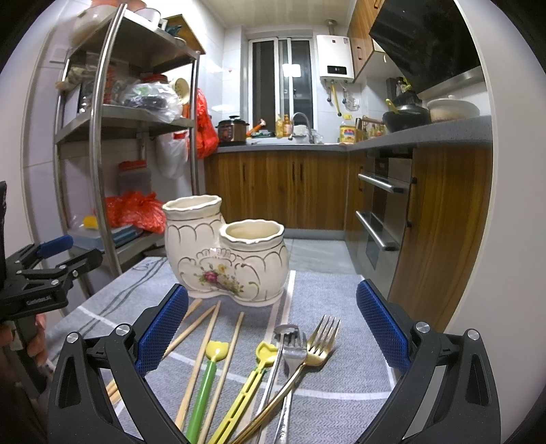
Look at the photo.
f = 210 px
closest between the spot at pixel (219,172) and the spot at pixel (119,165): the spot at pixel (119,165)
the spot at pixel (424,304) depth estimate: 40.1 cm
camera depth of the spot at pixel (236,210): 178.7 cm
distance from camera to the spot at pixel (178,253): 24.4 cm
